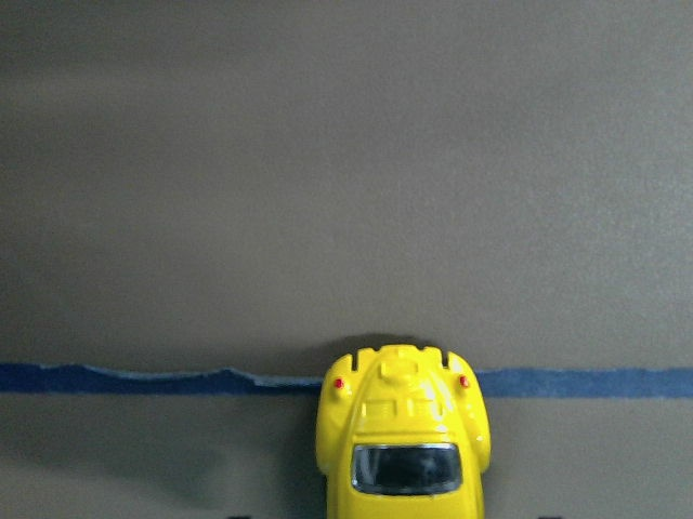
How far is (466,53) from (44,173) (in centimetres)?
12.1

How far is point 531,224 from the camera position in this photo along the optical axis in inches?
5.48

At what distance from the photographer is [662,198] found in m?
0.136

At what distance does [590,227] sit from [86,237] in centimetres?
14.3

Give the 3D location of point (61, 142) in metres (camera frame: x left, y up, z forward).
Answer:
(0.080, 0.032, 0.139)

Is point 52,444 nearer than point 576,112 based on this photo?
No

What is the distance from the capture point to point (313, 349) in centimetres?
15.0

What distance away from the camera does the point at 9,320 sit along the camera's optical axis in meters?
0.152

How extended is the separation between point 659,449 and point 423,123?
12.3 centimetres

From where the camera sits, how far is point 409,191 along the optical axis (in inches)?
5.45

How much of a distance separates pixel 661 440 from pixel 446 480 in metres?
0.080

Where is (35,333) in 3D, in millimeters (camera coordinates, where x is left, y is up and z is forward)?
(95, -23, 153)

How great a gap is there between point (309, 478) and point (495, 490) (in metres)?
0.059

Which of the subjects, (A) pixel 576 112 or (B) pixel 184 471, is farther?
(B) pixel 184 471

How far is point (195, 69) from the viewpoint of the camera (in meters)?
0.134

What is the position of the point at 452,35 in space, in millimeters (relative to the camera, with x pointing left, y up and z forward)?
(-27, 58, 129)

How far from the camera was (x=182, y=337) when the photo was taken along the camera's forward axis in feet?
0.495

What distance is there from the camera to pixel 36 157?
14.0 centimetres

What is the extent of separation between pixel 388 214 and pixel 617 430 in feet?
0.318

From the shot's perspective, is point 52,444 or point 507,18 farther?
point 52,444

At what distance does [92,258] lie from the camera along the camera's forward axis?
14.6 centimetres
